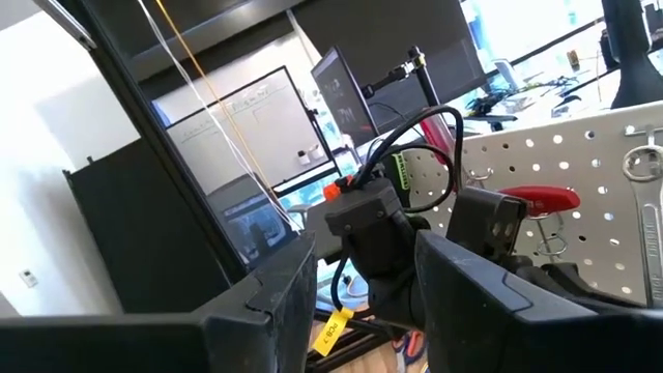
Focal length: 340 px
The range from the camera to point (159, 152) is 2.1ft.
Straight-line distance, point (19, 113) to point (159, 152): 10.0ft.
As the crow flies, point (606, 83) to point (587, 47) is 2.1ft.
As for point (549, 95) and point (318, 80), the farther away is point (549, 95).
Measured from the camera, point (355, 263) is 0.9ft away.
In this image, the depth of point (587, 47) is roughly 8.0ft.
